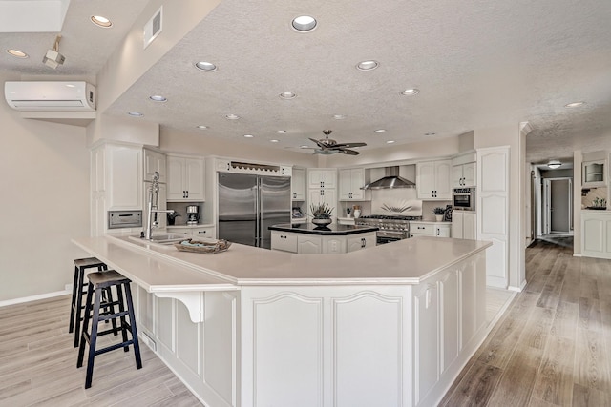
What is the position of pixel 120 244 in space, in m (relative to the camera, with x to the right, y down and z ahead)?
(-1.85, 0.41, 3.00)

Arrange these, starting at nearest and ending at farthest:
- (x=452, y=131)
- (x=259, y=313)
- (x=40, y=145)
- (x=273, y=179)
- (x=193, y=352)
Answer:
1. (x=259, y=313)
2. (x=193, y=352)
3. (x=40, y=145)
4. (x=452, y=131)
5. (x=273, y=179)

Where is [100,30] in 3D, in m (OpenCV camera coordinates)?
(-1.93, -1.63, 2.82)

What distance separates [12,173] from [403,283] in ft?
16.1

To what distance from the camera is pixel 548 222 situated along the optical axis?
37.0 feet

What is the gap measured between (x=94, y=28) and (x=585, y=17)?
3.81m

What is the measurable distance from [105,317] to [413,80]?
322 centimetres

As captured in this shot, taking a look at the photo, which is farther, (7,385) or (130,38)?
(130,38)

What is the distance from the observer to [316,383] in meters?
1.63

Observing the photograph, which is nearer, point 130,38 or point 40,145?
point 130,38

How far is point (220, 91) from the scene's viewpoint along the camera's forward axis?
302 cm

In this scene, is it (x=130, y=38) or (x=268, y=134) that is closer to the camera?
(x=130, y=38)

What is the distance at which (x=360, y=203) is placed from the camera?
24.8ft

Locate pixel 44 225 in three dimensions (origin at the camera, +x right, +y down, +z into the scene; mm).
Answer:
(-3577, 301, 4102)

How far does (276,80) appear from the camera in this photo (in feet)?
8.95

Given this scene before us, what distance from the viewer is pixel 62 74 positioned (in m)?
3.81

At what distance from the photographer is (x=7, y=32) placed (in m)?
2.79

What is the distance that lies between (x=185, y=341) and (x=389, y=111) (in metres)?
3.25

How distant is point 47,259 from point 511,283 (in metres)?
6.63

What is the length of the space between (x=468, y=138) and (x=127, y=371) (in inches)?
209

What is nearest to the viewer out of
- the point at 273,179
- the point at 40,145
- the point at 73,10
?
the point at 73,10

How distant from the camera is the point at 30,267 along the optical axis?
4.01 meters

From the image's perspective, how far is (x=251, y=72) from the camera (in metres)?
2.56
